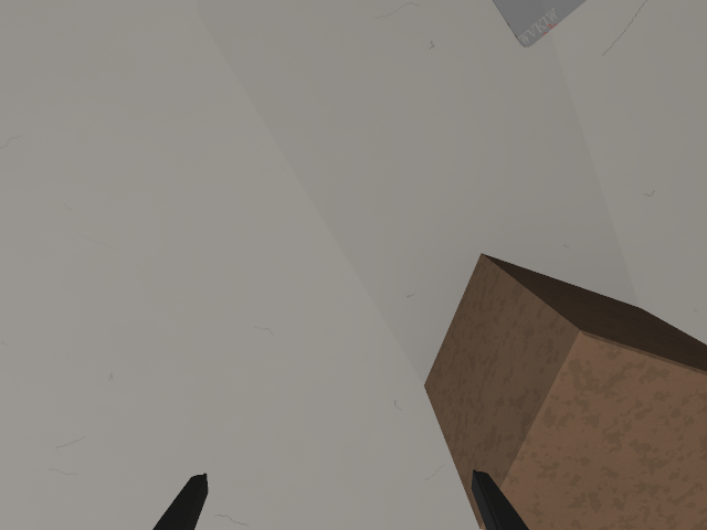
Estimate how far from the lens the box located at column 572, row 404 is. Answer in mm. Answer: 126 mm.
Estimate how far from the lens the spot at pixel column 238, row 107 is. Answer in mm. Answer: 178 mm.
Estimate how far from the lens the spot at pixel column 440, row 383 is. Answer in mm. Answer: 196 mm.
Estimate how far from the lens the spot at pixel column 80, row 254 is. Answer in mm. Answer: 189 mm.
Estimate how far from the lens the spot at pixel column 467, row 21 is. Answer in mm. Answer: 175 mm.
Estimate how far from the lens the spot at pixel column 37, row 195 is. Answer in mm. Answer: 183 mm.
